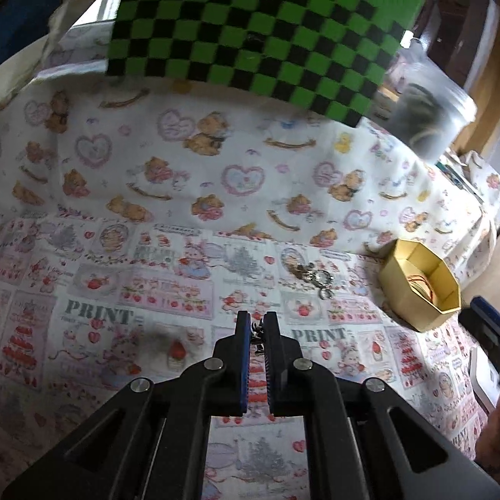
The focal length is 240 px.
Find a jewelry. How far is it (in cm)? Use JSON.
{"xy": [319, 278], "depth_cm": 23.2}
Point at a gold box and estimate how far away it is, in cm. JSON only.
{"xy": [411, 259], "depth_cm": 30.0}
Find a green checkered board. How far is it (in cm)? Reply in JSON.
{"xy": [268, 54], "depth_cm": 9.8}
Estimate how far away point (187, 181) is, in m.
0.185
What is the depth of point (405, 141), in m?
0.196
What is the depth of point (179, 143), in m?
0.158
